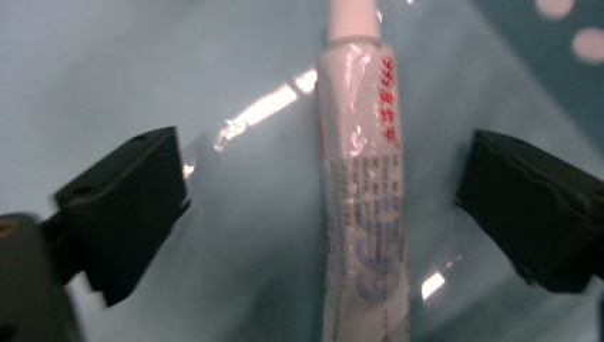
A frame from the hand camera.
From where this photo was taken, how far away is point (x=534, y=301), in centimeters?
10.0 cm

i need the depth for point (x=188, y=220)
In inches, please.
4.1 in

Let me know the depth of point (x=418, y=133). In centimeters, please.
9.9 cm

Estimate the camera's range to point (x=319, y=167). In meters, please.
0.101 m

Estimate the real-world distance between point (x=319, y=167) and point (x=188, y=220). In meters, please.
0.048 m

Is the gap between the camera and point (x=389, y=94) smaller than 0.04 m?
nope

